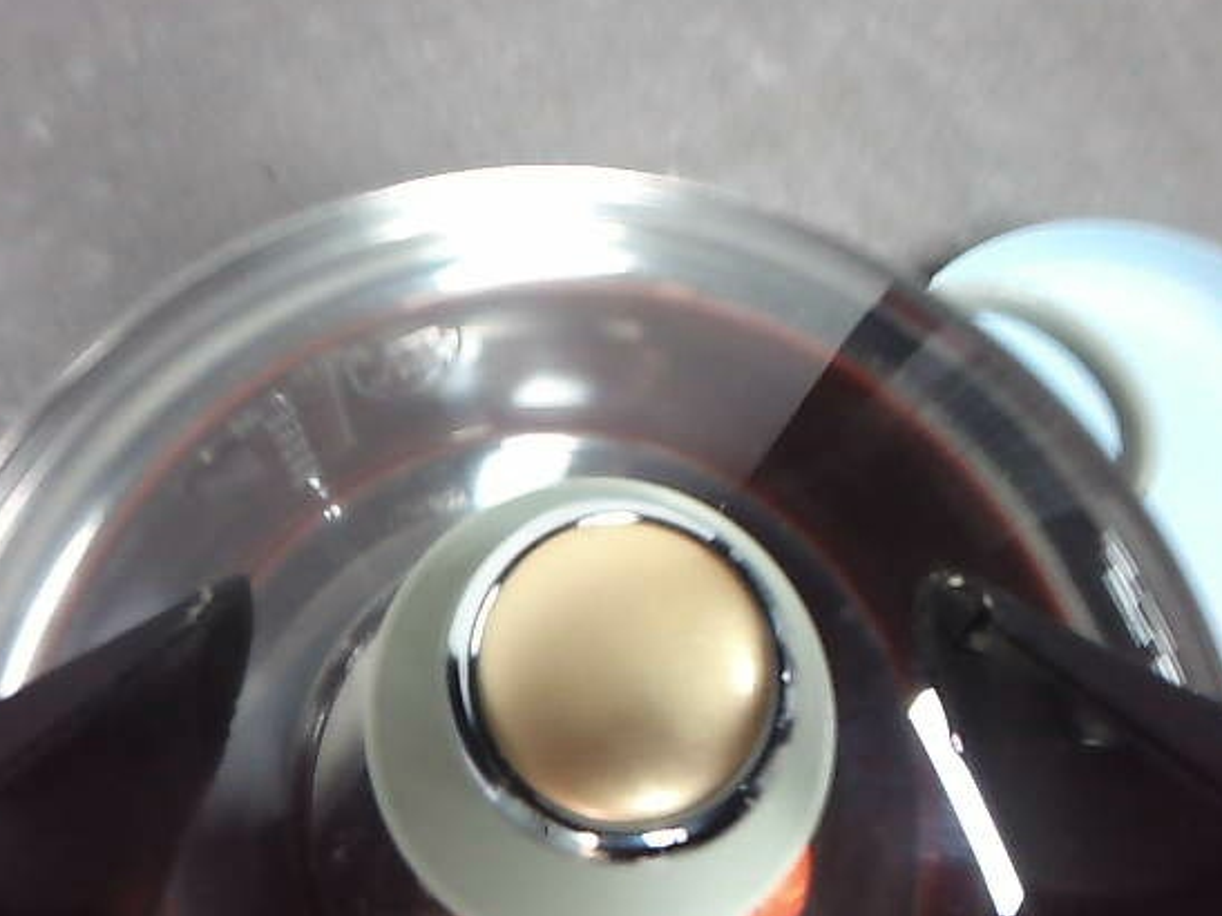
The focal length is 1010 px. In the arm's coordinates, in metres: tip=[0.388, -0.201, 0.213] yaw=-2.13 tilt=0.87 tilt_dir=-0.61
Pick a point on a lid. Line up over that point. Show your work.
Lid: pixel (450, 392)
Where the gripper would land: (586, 613)
Gap right in the picture ≈ -0.029 m
Gap up in the picture ≈ 0.084 m
Picture right, in the arm's axes = (cos(yaw), sin(yaw)) = (cos(-2.13), sin(-2.13)) = (-0.531, -0.848)
Picture up, in the arm's axes = (-sin(yaw), cos(yaw)) = (0.848, -0.531)
Move = gap right · picture right + gap up · picture up = -0.029 · (-0.531, -0.848) + 0.084 · (0.848, -0.531) = (0.087, -0.020) m
Goal = tip + move = (0.388, -0.201) + (0.087, -0.020) = (0.475, -0.221) m
Length of the move = √(0.087² + (-0.020)²) = 0.089 m
Lined up before moving (within 0.02 m)? 0.089 ≥ 0.02, so no
